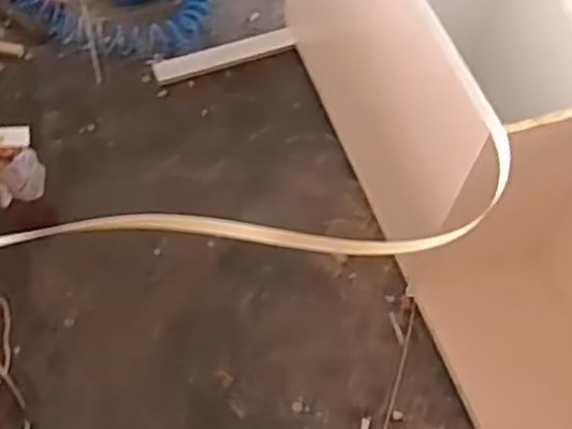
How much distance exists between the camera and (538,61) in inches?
53.46

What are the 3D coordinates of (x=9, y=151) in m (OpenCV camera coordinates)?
(-0.546, -0.125, 1.405)

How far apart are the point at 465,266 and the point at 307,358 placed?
0.362 meters

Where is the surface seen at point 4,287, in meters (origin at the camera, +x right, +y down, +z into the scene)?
(-0.615, 0.160, 1.543)

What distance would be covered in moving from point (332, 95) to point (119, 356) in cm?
79.7

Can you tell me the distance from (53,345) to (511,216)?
957 millimetres

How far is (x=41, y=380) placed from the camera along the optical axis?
1.474 metres

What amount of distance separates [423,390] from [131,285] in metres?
0.656

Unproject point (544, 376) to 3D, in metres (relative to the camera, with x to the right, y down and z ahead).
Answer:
(0.473, 0.303, 1.415)

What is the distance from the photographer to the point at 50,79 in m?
1.866

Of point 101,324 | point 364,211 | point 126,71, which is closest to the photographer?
point 101,324

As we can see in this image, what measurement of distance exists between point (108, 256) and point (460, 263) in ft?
2.460

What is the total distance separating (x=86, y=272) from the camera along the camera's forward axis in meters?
1.600

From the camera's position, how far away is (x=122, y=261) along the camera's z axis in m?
1.625

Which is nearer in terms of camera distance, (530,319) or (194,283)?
(530,319)

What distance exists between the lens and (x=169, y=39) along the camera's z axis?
1.923m

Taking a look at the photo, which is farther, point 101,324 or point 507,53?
point 101,324

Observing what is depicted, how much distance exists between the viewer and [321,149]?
179.0 centimetres

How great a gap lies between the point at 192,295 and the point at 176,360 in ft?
0.510

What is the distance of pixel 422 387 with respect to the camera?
1.503m

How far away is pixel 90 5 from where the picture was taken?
6.589 feet

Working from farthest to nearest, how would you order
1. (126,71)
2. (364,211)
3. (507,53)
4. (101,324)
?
1. (126,71)
2. (364,211)
3. (101,324)
4. (507,53)
